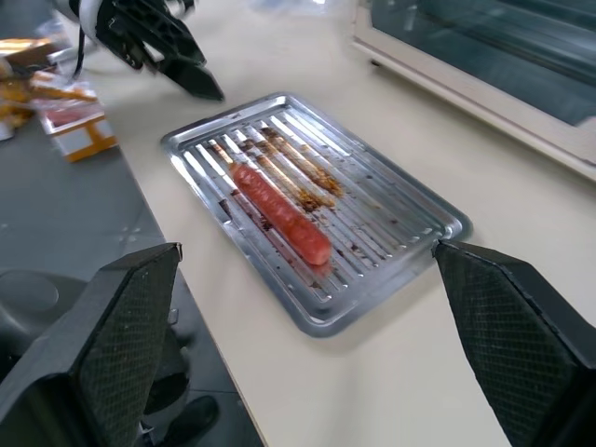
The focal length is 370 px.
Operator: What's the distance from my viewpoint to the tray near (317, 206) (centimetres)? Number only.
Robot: 28.3
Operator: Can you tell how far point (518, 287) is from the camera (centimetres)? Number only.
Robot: 6.9
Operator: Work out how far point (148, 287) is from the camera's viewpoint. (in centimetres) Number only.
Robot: 8.1
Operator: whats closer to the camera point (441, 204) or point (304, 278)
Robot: point (304, 278)
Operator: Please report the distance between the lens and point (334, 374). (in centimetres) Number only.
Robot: 20.1
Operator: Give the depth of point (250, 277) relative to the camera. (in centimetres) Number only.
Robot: 24.9
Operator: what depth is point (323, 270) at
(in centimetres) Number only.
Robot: 24.3
